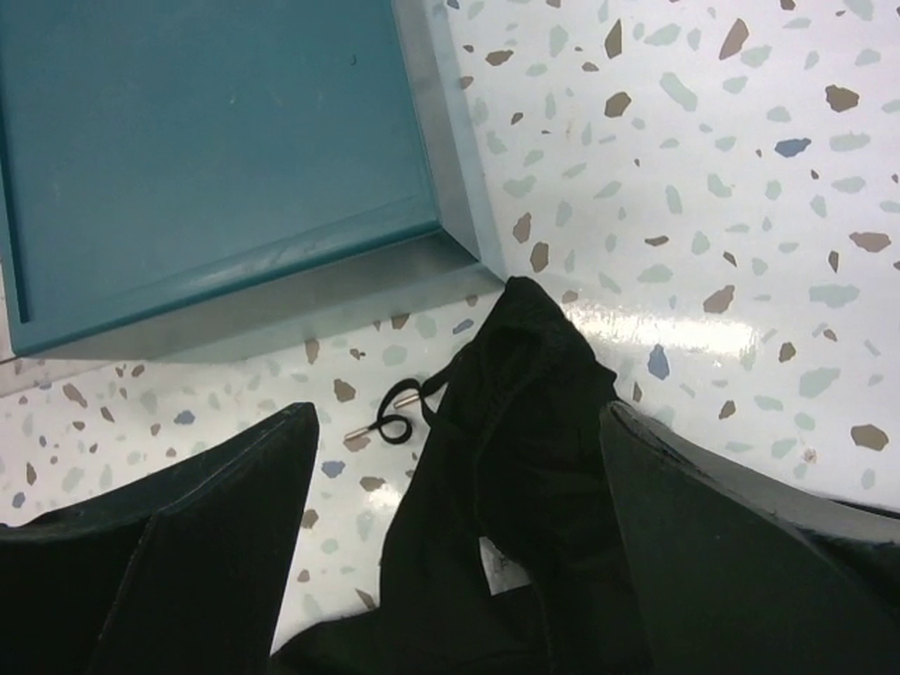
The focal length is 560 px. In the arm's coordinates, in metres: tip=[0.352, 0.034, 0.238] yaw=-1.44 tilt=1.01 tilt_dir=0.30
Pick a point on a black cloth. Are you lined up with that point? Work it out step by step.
Black cloth: pixel (511, 464)
Spot straight below the gripper: (539, 409)
Gap right in the picture ~ -0.019 m
Gap up in the picture ~ -0.033 m
Picture right, in the arm's axes = (cos(yaw), sin(yaw)) = (cos(-1.44), sin(-1.44)) = (0.130, -0.991)
Picture up, in the arm's axes = (-sin(yaw), cos(yaw)) = (0.991, 0.130)
Move = gap right * picture right + gap up * picture up = -0.019 * (0.130, -0.991) + (-0.033) * (0.991, 0.130) = (-0.035, 0.015) m
New position = tip + move = (0.352, 0.034) + (-0.035, 0.015) = (0.317, 0.049) m
Distance to move = sqrt((-0.035)**2 + 0.015**2) = 0.038 m
Lined up (within 0.02 m)? 0.038 >= 0.02, so no
